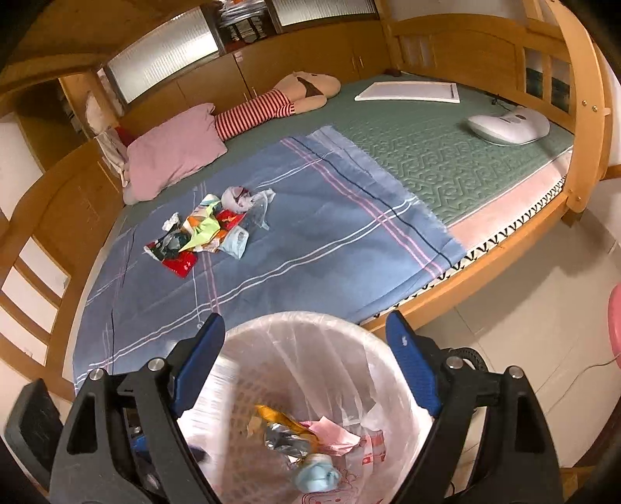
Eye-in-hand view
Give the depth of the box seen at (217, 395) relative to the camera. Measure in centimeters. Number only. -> 25.8
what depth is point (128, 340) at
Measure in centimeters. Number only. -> 39.4
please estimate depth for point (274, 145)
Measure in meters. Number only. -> 0.793
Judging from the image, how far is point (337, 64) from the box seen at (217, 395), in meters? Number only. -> 1.777
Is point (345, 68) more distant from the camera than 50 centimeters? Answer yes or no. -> yes
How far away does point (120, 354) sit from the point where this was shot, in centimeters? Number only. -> 37.4
